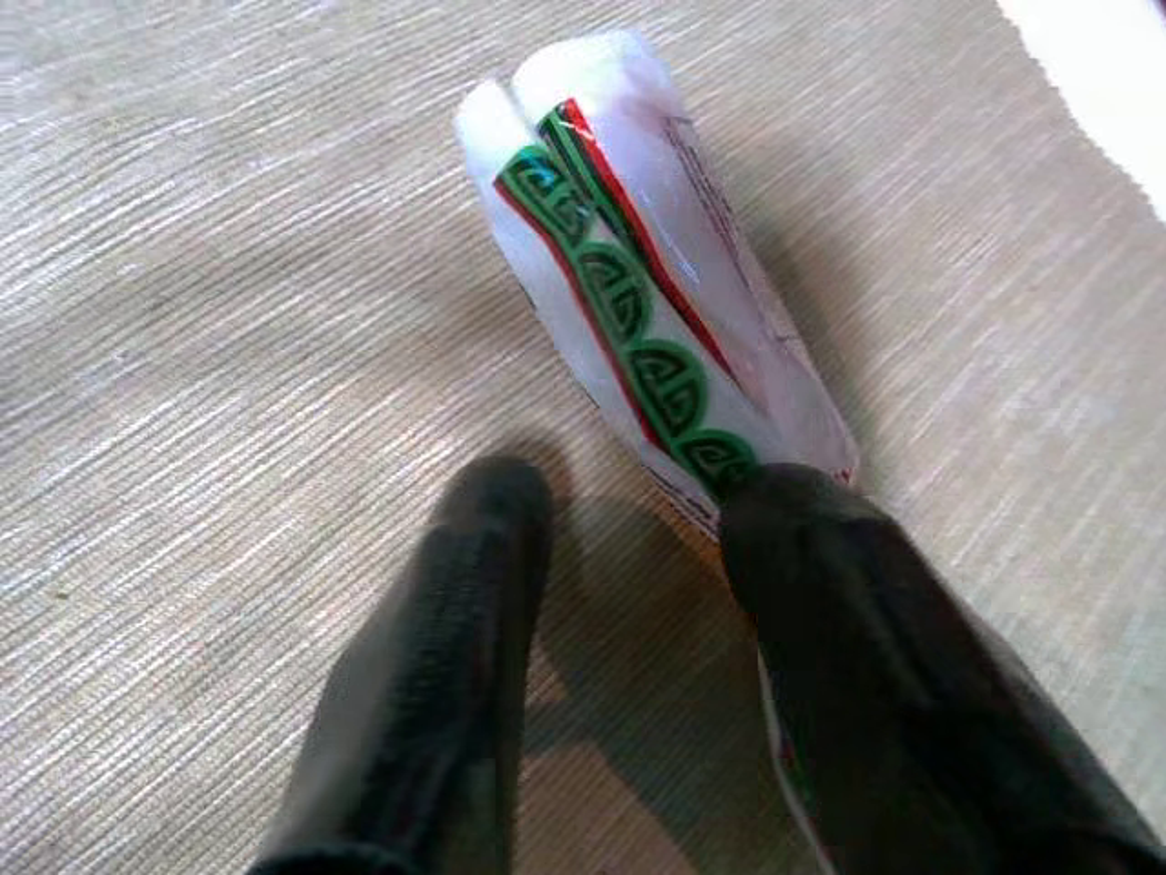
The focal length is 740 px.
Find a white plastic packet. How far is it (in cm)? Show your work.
Pixel: (613, 226)
Opposite edges: (532, 56), (742, 477)
Size in the image = sqrt((742 - 532)^2 + (477 - 56)^2) = 470 px
Real size ≈ 7.0 cm
Distance = focal length * real size / size in the image = 740 * 7.0 / 470 = 11.0 cm
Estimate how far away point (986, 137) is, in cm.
15.5
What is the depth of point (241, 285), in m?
0.103
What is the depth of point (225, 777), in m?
0.089
